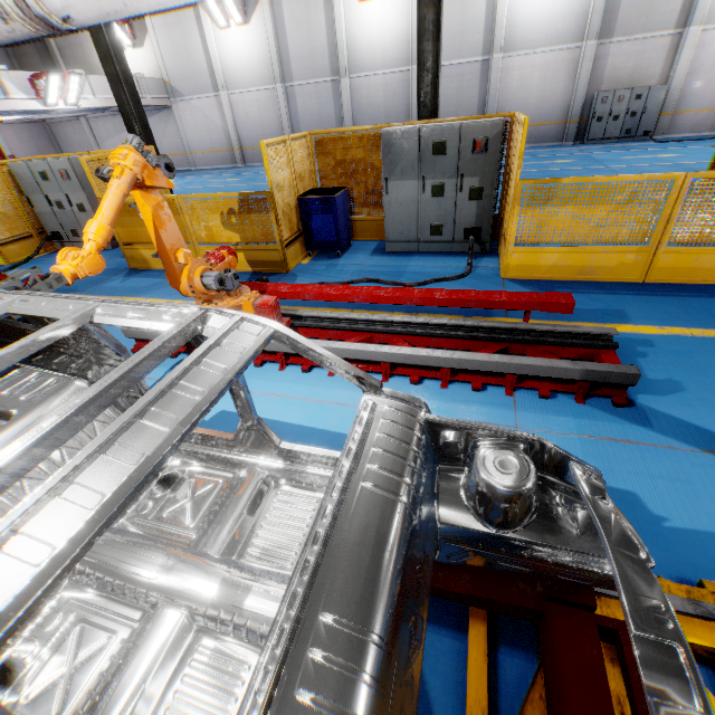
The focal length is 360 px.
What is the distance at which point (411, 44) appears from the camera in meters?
18.3

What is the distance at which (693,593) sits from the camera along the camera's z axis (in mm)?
1950

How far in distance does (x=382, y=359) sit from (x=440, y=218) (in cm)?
426

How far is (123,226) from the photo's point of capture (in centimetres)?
760

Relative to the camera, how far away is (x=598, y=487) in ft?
5.54

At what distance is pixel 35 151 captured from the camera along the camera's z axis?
2648 cm

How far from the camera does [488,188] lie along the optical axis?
640 cm

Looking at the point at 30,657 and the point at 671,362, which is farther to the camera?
the point at 671,362

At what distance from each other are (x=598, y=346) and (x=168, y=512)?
424 centimetres

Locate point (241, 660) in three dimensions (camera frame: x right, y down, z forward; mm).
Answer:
(-579, 1519, 1790)

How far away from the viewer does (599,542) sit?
1699mm

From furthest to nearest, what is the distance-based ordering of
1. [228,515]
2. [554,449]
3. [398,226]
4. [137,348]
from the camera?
[398,226] > [137,348] > [228,515] > [554,449]

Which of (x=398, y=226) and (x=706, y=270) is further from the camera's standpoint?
(x=398, y=226)

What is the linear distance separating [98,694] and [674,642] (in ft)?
8.13

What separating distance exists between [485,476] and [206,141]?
29329mm

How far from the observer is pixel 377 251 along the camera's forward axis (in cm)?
764

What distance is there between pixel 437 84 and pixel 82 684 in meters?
9.25

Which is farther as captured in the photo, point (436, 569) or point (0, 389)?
point (0, 389)

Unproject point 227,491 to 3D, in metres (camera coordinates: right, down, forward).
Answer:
(-0.96, 0.98, 2.62)

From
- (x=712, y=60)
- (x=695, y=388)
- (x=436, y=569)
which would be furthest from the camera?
(x=712, y=60)

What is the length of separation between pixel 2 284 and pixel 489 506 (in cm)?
334

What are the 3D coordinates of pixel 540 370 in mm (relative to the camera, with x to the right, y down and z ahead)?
(1762, 124, 3449)

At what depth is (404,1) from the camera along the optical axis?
17.6m
